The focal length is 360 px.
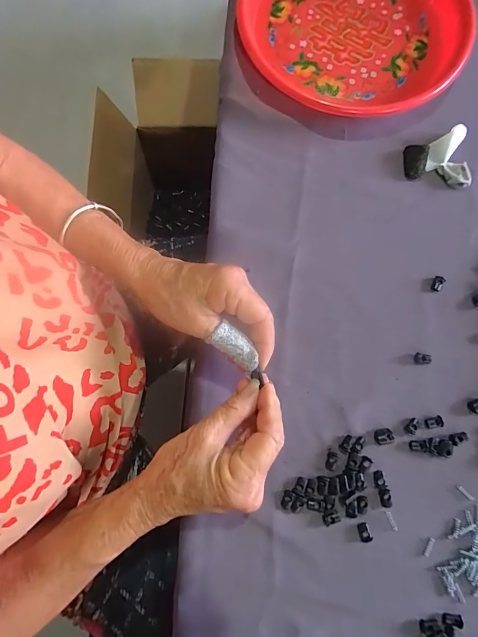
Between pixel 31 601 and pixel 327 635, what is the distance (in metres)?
0.23

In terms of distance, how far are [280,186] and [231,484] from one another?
0.28m

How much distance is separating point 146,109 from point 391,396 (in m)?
0.69

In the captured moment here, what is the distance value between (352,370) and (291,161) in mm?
216

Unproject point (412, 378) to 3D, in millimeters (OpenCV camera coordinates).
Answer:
(160, 55, 333)

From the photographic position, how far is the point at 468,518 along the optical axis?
0.31m

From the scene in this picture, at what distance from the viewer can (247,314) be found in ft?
0.89

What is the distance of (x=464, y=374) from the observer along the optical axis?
333 mm

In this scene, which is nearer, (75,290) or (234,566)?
(75,290)

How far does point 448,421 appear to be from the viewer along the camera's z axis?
324 millimetres

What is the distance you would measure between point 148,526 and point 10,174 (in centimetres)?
28.1

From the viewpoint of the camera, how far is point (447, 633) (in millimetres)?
291

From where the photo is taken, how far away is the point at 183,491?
238mm

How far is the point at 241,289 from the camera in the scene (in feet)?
0.87

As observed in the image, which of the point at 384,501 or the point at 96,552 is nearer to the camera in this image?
the point at 96,552

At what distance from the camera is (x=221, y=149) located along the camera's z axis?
0.37 m

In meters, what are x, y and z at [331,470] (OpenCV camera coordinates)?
(0.081, 0.133, 0.316)

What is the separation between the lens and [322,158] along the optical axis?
0.37m

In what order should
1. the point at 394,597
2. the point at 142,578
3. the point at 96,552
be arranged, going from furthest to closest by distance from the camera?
1. the point at 142,578
2. the point at 394,597
3. the point at 96,552

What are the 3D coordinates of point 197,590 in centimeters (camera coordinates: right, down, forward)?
(-3.5, 22.6, 29.9)

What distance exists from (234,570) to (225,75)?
1.561ft

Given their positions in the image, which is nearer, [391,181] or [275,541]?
[275,541]

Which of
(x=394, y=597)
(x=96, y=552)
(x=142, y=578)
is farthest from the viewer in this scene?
(x=142, y=578)
